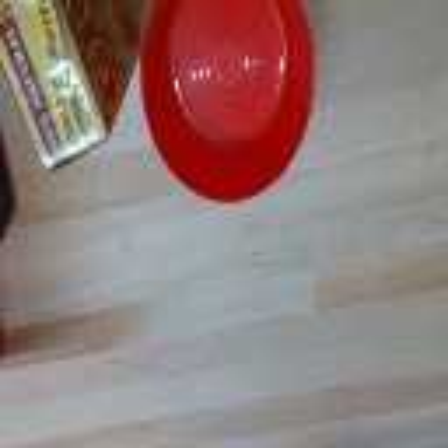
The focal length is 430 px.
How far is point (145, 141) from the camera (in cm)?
34.4
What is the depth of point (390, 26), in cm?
31.5
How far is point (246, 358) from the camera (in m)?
0.424
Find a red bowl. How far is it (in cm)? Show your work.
Location: (229, 85)
Edge pixels: (145, 101), (309, 101)
Apparent size = 309 - 145 = 164 px
Physical size ≈ 11.9 cm
Depth = focal length × physical size / apparent size = 430 × 11.9 / 164 = 31.2 cm
